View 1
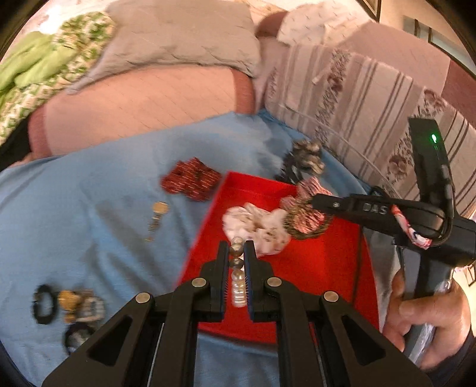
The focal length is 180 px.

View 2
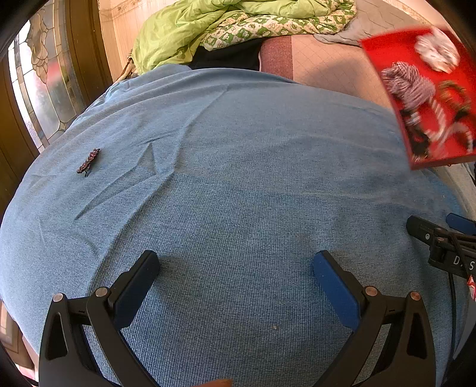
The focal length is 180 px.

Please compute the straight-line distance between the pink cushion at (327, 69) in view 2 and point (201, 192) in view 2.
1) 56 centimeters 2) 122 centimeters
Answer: 1)
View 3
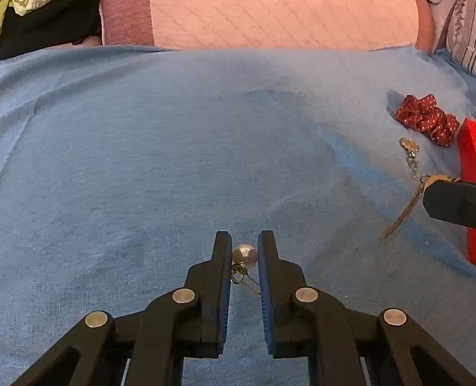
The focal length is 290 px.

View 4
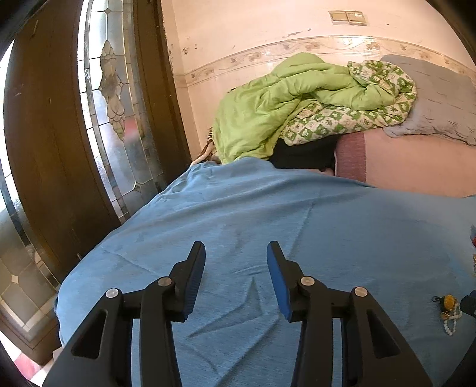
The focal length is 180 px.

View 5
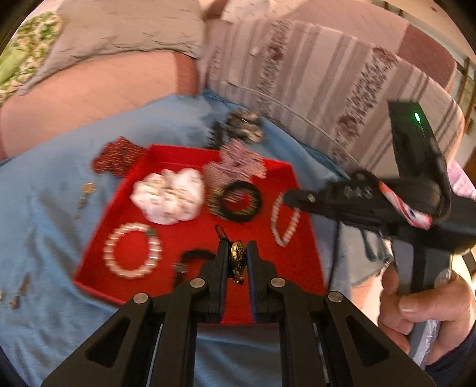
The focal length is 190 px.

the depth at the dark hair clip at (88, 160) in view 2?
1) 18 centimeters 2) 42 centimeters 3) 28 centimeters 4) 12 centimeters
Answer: 1)
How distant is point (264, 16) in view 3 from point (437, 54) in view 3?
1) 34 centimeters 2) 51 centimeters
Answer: 2)
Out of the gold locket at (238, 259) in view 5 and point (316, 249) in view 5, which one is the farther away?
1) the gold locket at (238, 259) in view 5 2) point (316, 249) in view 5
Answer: 2)
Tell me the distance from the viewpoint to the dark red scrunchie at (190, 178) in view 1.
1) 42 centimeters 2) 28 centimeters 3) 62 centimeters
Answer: 2)
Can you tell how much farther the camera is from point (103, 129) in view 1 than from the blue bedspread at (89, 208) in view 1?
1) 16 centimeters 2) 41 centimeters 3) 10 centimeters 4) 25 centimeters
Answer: 1)
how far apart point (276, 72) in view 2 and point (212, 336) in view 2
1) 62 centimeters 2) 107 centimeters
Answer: 1)
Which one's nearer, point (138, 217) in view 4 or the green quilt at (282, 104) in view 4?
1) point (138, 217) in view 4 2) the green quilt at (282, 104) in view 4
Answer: 1)
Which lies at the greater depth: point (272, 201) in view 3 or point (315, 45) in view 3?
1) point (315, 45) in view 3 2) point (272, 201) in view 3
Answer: 1)
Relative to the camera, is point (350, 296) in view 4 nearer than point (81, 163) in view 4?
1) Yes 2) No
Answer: 1)
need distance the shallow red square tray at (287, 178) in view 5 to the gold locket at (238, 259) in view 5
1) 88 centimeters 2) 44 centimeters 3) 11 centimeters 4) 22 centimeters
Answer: 4)
